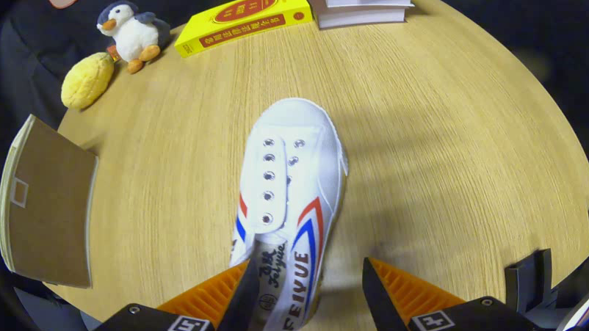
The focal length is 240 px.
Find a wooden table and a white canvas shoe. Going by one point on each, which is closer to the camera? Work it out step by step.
Wooden table: at (452, 150), depth ≈ 20.9 cm
White canvas shoe: at (291, 187), depth ≈ 17.0 cm
Compare the depths: 17.0 < 20.9
Answer: white canvas shoe
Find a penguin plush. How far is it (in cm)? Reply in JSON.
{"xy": [133, 33], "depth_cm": 33.8}
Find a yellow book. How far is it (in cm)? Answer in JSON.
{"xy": [243, 20], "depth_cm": 33.3}
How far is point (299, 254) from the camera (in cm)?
14.8
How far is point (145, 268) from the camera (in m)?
0.206
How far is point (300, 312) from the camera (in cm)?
13.3
